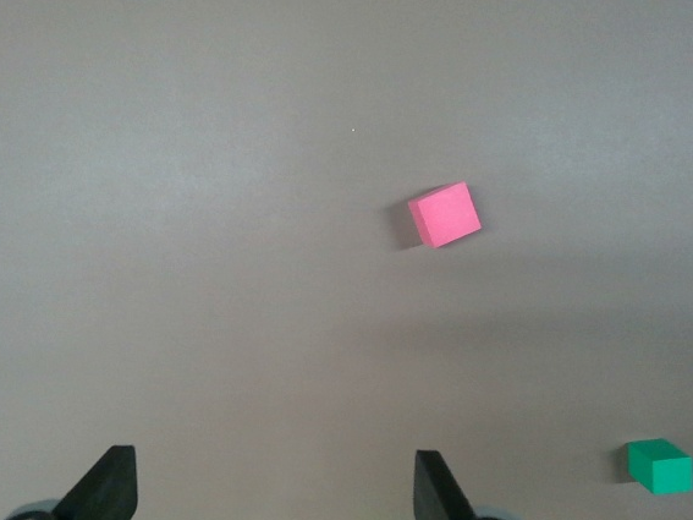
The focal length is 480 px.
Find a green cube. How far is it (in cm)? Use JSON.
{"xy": [659, 464], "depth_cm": 61.2}
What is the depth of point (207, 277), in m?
0.633
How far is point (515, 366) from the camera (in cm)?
64.3
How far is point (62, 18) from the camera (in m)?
0.578
